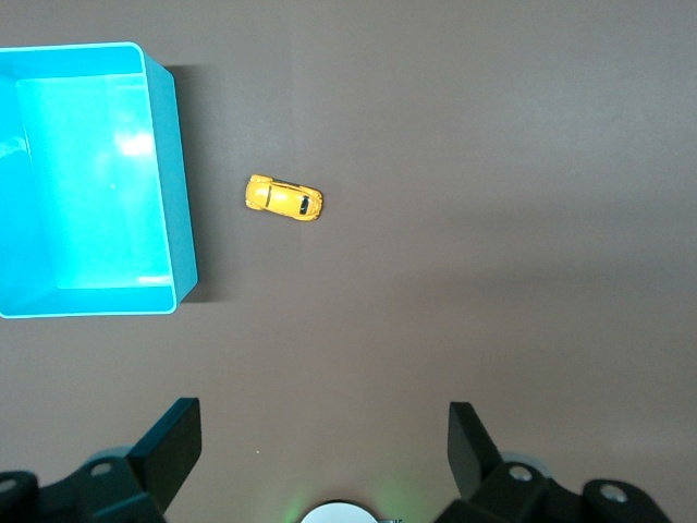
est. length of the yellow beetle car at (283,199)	10.6 centimeters.
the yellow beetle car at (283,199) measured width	4.4 centimeters.
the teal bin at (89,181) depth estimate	59.8 centimeters.
